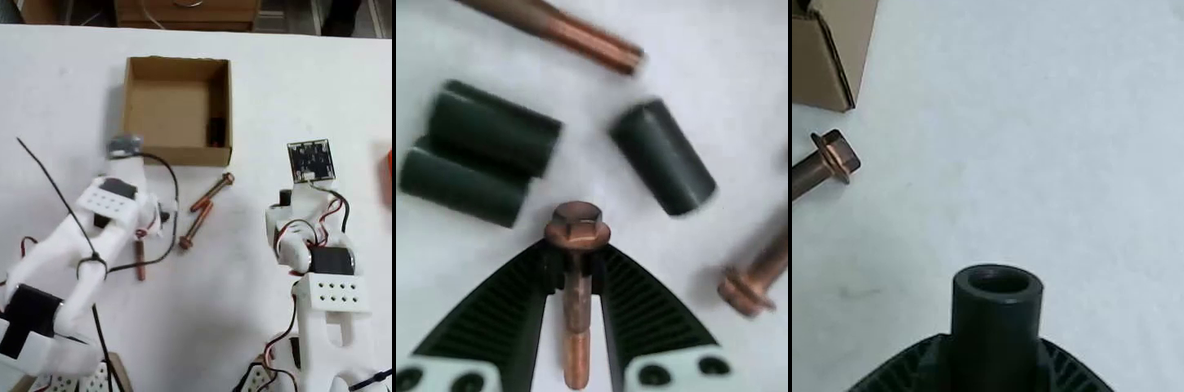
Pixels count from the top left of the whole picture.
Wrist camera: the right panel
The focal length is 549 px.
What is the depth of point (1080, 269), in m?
0.20
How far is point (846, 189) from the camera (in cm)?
20.3
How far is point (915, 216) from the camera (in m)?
0.20
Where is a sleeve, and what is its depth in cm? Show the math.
Location: (995, 313)
Edge pixels: (948, 353), (1034, 358)
Size in pixels = sqrt((1034 - 948)^2 + (358 - 353)^2) = 86 px
True size ≈ 1.9 cm
Distance = focal length * true size / size in pixels = 549 * 1.9 / 86 = 12.1 cm
